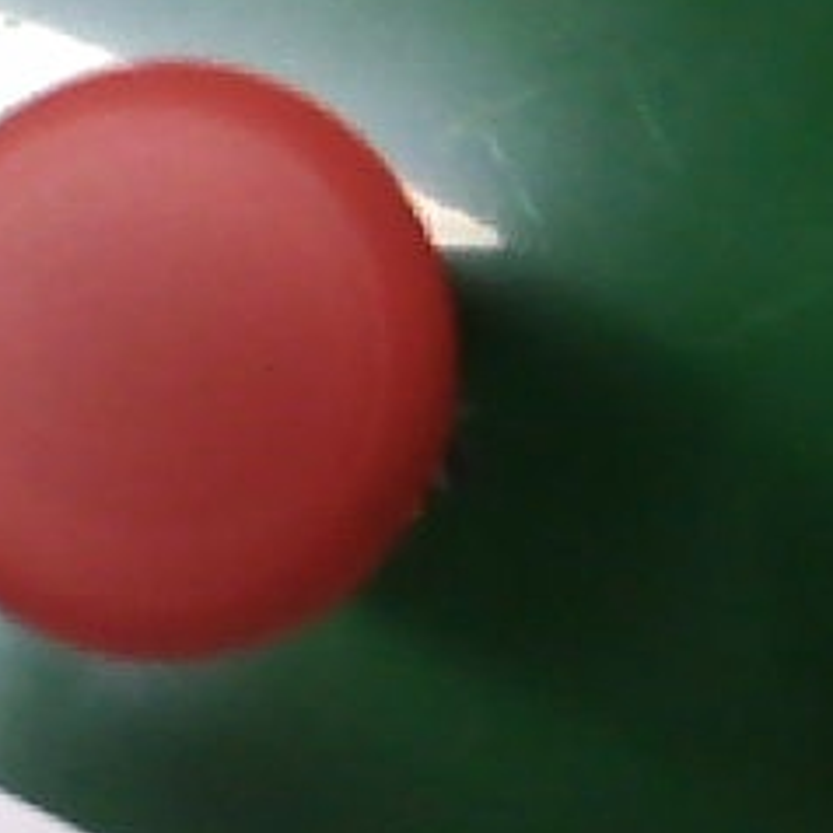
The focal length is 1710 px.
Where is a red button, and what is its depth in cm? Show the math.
Pixel: (166, 337)
Edges: (34, 102), (296, 625)
Size in the image = sqrt((296 - 34)**2 + (625 - 102)**2) = 585 px
Actual size ~ 3.7 cm
Depth = focal length * actual size / size in the image = 1710 * 3.7 / 585 = 10.8 cm
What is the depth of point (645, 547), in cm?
17.8
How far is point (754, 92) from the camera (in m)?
0.18
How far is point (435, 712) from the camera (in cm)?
17.7
